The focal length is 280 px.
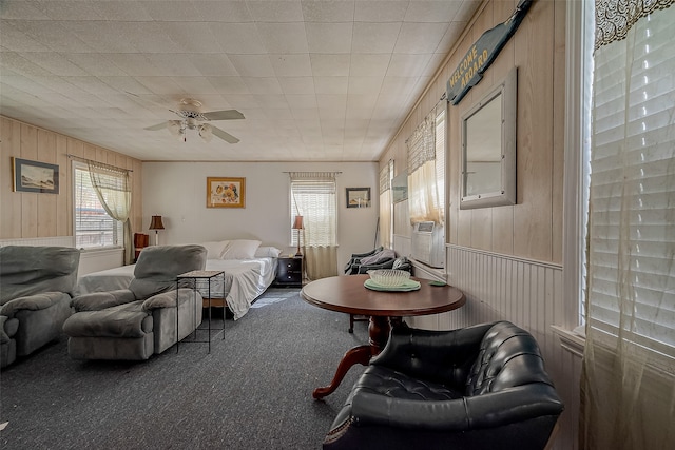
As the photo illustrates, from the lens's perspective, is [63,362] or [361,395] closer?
[361,395]

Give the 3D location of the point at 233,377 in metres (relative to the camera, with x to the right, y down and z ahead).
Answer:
(-0.82, 1.20, 2.16)

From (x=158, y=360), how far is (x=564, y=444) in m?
2.80

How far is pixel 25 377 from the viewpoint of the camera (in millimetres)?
2119

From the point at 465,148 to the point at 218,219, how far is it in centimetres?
496

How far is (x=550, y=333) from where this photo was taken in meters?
1.11

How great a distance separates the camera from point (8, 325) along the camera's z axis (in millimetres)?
2258

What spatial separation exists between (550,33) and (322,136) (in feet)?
10.5

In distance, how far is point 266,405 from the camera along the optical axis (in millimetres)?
1817

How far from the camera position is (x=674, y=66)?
67cm

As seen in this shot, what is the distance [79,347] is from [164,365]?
70cm

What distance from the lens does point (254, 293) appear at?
13.1 ft

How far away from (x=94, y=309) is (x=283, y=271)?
293 cm

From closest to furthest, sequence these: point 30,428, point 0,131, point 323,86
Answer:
point 30,428 → point 323,86 → point 0,131

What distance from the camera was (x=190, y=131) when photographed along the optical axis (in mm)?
3863

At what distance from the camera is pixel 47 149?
12.5 feet

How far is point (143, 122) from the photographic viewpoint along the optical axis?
3.52 m

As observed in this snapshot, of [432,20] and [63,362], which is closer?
[432,20]

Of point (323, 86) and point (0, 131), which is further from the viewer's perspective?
point (0, 131)

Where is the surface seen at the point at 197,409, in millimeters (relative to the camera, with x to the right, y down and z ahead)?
(-903, 1193, 1778)

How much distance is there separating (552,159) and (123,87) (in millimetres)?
3432

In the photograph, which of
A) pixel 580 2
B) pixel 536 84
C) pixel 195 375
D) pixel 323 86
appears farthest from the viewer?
pixel 323 86

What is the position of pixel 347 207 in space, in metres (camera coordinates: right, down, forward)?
(0.20, -0.36, 5.57)
